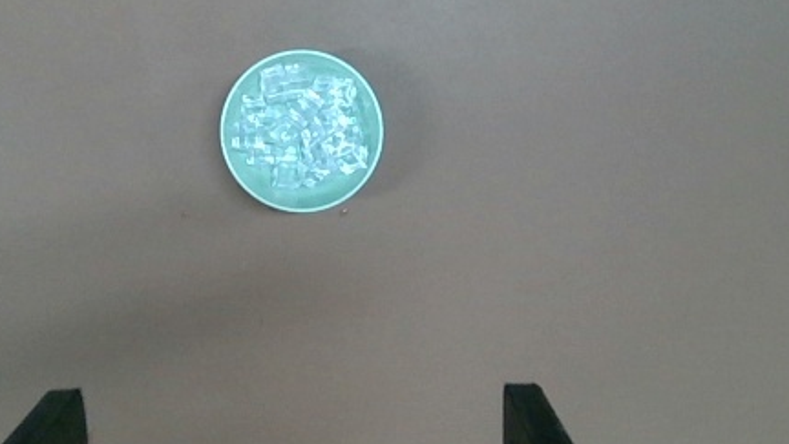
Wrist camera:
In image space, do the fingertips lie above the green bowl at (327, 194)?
No.

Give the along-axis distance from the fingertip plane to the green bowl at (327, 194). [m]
0.442 meters.

